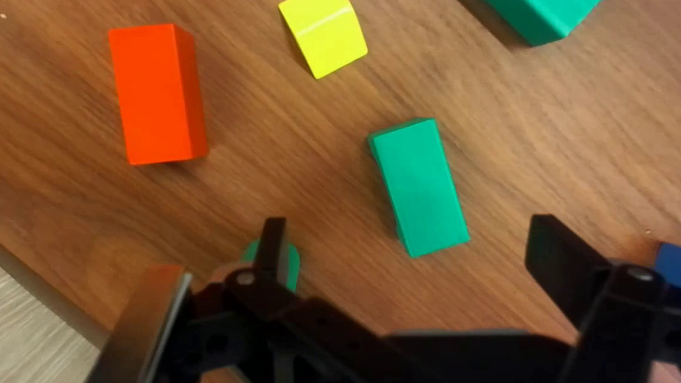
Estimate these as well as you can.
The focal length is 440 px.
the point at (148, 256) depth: 25.1 centimeters
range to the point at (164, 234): 25.0 centimeters
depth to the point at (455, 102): 23.8 centimeters
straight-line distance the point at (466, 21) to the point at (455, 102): 4.2 centimeters
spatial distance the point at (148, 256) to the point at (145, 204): 3.0 centimeters
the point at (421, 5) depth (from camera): 23.0 centimeters
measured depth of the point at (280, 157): 24.3 centimeters
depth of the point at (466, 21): 23.1 centimeters
